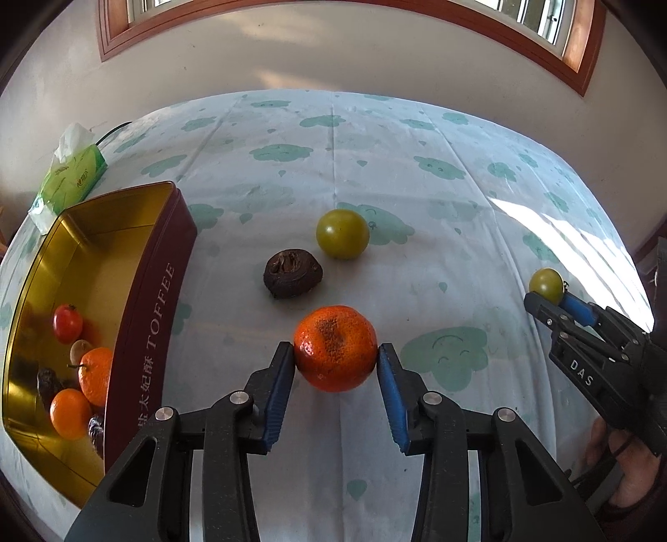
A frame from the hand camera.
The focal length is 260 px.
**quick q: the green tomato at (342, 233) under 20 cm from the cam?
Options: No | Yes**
Yes

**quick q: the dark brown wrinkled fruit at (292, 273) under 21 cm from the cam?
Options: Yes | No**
Yes

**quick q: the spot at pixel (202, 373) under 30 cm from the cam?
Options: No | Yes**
Yes

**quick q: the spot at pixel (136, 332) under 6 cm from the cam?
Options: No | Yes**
No

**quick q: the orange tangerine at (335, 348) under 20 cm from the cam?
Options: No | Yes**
Yes

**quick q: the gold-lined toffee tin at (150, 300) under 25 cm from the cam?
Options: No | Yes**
Yes

